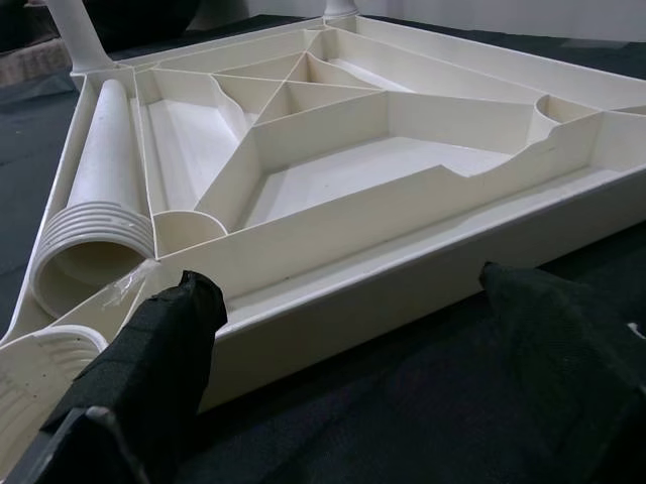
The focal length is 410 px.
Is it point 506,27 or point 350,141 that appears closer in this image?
point 350,141

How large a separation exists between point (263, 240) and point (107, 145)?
0.579 ft

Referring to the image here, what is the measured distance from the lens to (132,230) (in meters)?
0.160

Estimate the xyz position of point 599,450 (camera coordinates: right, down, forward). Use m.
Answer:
(0.042, 0.032, 0.063)

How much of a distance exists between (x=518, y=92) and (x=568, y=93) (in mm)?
30

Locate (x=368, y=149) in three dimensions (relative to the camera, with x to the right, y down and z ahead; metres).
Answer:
(0.028, -0.062, 0.280)

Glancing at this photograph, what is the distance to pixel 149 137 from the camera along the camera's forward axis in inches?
13.49

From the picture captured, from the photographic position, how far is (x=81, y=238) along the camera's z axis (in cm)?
14.7

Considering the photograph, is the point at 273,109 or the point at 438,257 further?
the point at 273,109

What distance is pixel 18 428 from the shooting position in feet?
0.376

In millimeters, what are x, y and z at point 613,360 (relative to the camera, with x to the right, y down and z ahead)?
(43, 18, 61)

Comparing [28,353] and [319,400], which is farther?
[319,400]

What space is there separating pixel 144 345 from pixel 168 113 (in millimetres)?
382

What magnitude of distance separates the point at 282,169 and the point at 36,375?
0.604 ft

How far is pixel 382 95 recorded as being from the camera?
10.98 inches

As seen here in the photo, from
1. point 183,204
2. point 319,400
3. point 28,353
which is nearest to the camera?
point 28,353

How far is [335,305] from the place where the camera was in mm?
130

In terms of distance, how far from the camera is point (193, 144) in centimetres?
32.3

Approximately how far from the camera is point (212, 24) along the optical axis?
0.962 metres

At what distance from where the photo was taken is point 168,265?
0.487ft

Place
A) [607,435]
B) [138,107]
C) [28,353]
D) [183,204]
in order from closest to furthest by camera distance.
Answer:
[607,435], [28,353], [183,204], [138,107]
